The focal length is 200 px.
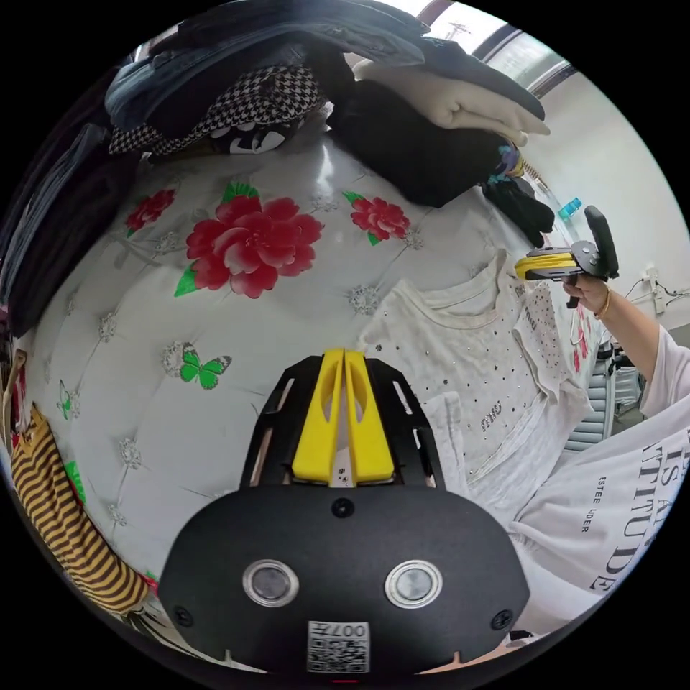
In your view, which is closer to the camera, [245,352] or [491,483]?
[245,352]

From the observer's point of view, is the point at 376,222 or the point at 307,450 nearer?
the point at 307,450

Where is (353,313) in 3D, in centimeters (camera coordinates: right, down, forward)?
(0.6, -3.5, 18.9)

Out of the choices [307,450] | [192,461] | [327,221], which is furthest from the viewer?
[327,221]

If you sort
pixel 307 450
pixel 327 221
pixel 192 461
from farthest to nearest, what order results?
pixel 327 221, pixel 192 461, pixel 307 450

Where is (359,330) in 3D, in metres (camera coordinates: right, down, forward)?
(0.011, -0.019, 0.188)

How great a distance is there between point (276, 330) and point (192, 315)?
82mm

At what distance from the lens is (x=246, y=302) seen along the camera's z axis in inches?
6.52

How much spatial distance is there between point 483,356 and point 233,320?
0.920ft

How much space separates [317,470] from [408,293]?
196 mm

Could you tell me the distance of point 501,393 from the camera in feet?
0.732

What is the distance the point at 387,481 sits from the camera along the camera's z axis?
61 millimetres

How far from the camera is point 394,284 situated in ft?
0.676

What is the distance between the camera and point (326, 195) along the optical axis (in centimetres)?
20.6

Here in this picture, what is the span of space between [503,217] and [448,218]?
24.1cm

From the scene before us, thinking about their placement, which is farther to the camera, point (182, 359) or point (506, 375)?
point (506, 375)

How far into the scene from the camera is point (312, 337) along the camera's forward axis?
0.176 meters

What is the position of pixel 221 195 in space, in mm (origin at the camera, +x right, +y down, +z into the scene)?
(-152, -188, 172)

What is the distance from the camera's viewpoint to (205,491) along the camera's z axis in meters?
0.128

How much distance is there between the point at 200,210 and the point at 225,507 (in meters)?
0.277

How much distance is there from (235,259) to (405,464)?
21.0 centimetres

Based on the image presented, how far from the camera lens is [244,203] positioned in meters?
0.179

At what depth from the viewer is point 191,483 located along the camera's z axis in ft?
0.411
